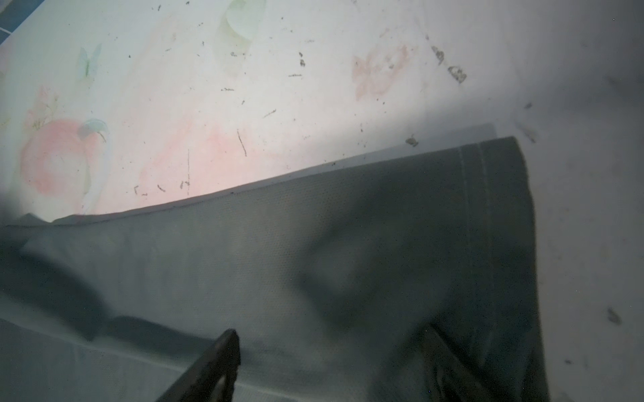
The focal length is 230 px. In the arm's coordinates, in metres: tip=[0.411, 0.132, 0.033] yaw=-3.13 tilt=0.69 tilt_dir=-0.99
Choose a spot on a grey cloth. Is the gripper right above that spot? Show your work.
Grey cloth: at (325, 263)
Spot straight below the gripper: (337, 322)
Offset right in the picture ≈ -0.006 m
Offset up in the picture ≈ 0.026 m
Picture right, in the arm's axes = (cos(yaw), sin(yaw)) = (cos(-3.13), sin(-3.13)) = (-1.000, -0.012)
Picture up, in the arm's axes = (-sin(yaw), cos(yaw)) = (0.012, -1.000)
Move = offset right · picture right + offset up · picture up = -0.006 · (-1.000, -0.012) + 0.026 · (0.012, -1.000) = (0.006, -0.026) m
Goal = tip + move = (0.411, 0.132) + (0.006, -0.026) = (0.417, 0.106) m
Distance to move = √(0.006² + (-0.026)²) = 0.027 m
Lined up (within 0.02 m)? 0.027 ≥ 0.02, so no
